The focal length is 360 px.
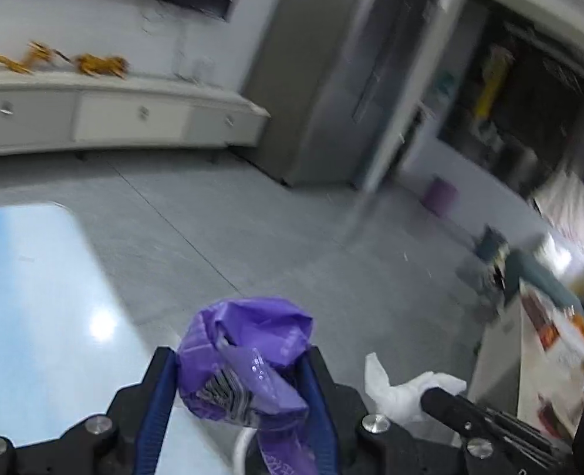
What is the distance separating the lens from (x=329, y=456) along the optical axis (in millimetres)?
75

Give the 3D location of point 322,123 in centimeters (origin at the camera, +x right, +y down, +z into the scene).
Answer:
(19.1, -66.9, 204.3)

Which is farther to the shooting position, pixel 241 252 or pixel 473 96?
pixel 473 96

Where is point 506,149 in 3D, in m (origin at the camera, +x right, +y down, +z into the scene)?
(2.384, -0.984, 3.389)

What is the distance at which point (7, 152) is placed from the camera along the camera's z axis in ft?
3.39

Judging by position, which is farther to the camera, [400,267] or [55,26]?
[400,267]

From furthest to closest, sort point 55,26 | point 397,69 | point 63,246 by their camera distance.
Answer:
point 397,69 > point 55,26 > point 63,246

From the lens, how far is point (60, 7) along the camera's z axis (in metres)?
1.05

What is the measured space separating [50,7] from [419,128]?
345.6 cm

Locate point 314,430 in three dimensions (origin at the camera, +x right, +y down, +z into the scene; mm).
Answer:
(8, 53, 90)

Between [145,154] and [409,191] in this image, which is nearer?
[145,154]

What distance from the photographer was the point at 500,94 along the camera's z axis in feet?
10.16

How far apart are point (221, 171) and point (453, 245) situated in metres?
2.15

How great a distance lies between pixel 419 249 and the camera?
2.40 m

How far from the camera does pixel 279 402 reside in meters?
0.09

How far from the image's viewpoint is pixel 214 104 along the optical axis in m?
1.76

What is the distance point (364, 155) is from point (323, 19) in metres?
1.18

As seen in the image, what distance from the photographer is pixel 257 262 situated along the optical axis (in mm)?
1362

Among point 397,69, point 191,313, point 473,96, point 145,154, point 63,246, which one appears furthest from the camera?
point 473,96

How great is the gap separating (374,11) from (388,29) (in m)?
0.26

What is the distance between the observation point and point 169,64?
1.69 meters

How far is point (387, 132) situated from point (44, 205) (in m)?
2.69

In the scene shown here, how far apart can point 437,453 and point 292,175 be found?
2.12 meters
